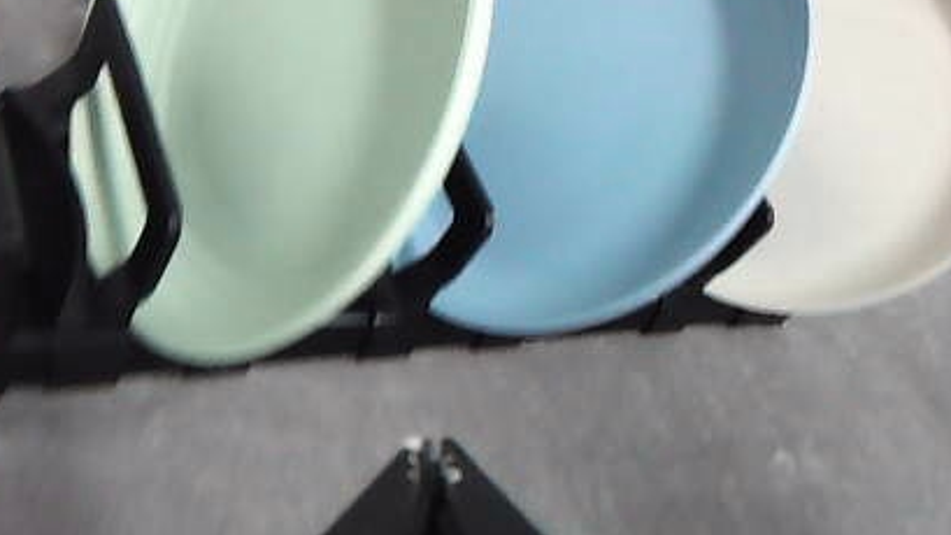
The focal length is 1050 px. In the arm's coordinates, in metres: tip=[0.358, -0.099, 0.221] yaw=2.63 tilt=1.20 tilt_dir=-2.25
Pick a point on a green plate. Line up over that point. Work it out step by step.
Green plate: at (294, 40)
Going straight down, the gripper lands: below the image
Error right in the image ≈ -0.010 m
Error up in the image ≈ 0.248 m
Image right, in the arm's axes = (cos(yaw), sin(yaw)) = (cos(2.63), sin(2.63)) = (-0.872, 0.490)
Image up, in the arm's axes = (-sin(yaw), cos(yaw)) = (-0.490, -0.872)
Move = error right · image right + error up · image up = -0.010 · (-0.872, 0.490) + 0.248 · (-0.490, -0.872) = (-0.113, -0.221) m
Goal = tip + move = (0.358, -0.099) + (-0.113, -0.221) = (0.245, -0.320) m
Distance to move = √((-0.113)² + (-0.221)²) = 0.248 m
Lined up before the move (within 0.02 m)? 0.248 ≥ 0.02, so no
